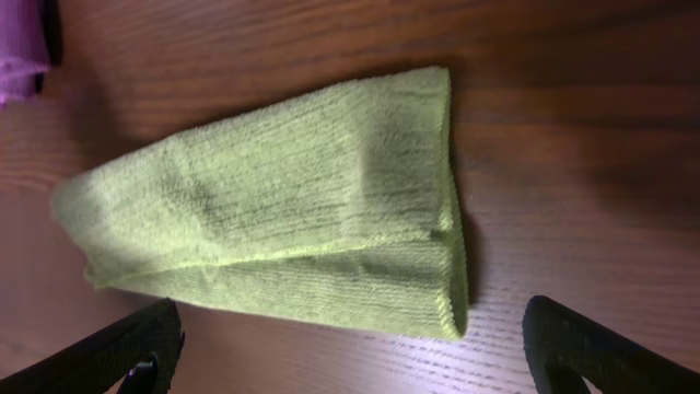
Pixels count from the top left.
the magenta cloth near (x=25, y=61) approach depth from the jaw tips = 24 centimeters
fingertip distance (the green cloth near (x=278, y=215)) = 9 centimeters
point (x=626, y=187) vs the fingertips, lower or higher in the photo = higher
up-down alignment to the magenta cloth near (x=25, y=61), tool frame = up: 5 centimeters
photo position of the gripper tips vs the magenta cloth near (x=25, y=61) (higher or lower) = lower
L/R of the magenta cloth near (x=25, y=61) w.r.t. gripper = left
